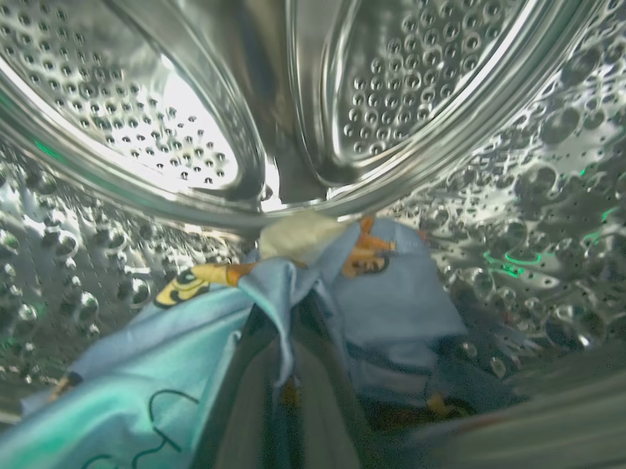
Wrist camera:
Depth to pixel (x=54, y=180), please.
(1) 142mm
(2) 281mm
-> (2) 281mm
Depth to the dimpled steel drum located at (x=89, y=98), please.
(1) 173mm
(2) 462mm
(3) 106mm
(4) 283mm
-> (4) 283mm
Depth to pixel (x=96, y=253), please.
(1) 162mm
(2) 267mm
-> (2) 267mm
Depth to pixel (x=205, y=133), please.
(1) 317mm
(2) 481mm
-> (1) 317mm
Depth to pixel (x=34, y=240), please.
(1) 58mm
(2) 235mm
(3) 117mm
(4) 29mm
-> (2) 235mm
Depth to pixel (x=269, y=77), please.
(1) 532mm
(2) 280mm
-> (2) 280mm
